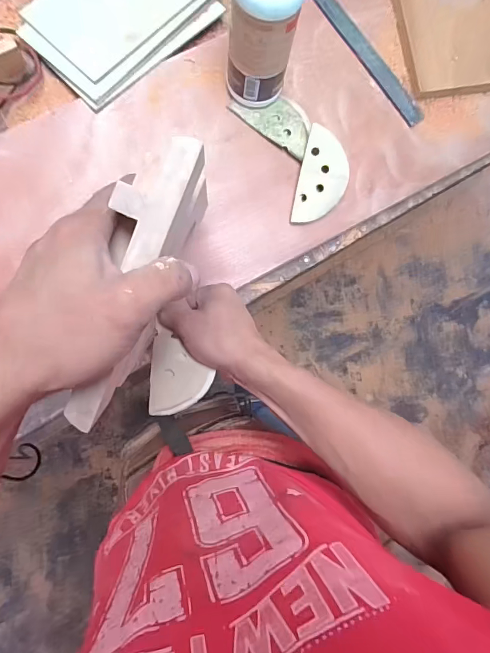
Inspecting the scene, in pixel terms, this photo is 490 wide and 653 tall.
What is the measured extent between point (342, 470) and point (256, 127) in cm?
41.7

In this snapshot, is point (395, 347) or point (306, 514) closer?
point (306, 514)

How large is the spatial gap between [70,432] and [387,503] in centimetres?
115.7

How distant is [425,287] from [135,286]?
54.73 inches

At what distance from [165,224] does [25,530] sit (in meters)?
1.40

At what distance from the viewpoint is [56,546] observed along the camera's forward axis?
1.24 metres

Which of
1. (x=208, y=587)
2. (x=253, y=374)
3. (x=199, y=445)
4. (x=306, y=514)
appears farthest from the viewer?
(x=199, y=445)

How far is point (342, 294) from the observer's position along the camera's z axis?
1378mm

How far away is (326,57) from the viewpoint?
0.51 metres

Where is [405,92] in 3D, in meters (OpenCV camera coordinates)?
(0.216, -0.316, 0.520)

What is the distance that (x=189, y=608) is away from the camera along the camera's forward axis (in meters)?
0.24

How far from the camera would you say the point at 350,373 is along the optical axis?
136.1 centimetres

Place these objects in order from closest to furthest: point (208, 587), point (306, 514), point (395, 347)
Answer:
1. point (208, 587)
2. point (306, 514)
3. point (395, 347)

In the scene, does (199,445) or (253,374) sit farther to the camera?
(199,445)

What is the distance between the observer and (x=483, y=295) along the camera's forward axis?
1438 mm

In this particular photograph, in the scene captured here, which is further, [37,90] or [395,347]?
[395,347]

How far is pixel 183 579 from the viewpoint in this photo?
26.6cm

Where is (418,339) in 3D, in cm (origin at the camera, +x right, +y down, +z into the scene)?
(62.5, 4.6, 139.2)

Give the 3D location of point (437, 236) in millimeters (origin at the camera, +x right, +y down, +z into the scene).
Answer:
(723, -337, 1446)

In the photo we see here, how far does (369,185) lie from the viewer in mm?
503

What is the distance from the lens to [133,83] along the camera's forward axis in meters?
0.48

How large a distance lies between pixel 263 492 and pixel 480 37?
2.103 ft

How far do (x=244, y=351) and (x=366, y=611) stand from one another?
0.669ft
